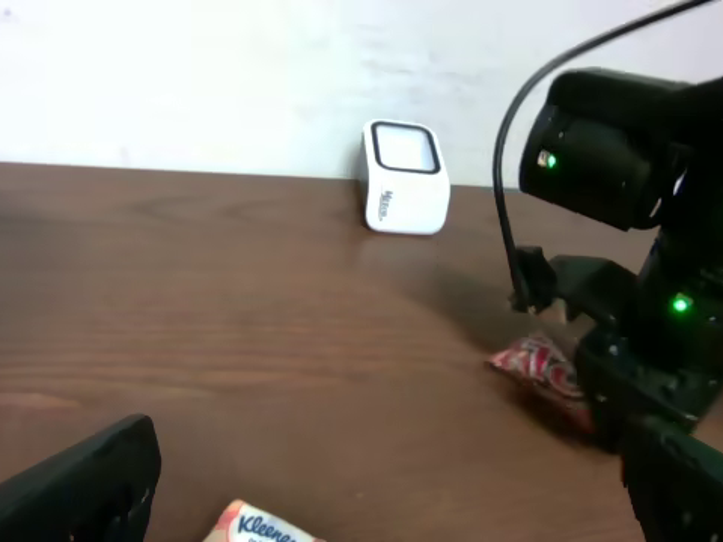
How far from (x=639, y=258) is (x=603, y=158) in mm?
428

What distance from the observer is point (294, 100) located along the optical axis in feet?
1.84

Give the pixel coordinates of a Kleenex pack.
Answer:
[264, 527]

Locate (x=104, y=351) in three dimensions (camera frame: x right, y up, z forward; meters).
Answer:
(-0.168, -0.053, 0.328)

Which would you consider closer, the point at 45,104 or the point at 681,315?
the point at 681,315

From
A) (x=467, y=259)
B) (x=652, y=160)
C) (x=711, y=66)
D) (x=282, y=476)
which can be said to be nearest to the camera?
(x=652, y=160)

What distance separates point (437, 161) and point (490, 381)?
26.0 centimetres

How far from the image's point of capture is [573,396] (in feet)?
1.05

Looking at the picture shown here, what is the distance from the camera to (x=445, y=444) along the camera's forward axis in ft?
1.00

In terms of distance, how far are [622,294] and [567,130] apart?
11.0cm

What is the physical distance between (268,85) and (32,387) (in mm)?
382

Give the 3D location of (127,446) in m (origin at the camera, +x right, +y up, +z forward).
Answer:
(-0.042, -0.031, 0.089)

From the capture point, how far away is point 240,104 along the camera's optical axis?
1.802ft

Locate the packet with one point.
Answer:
(530, 366)

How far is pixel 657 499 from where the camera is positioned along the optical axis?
0.08 metres

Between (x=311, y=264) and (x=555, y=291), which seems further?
(x=311, y=264)

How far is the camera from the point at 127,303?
371 mm

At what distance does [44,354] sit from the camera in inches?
12.50

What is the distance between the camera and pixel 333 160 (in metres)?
0.61
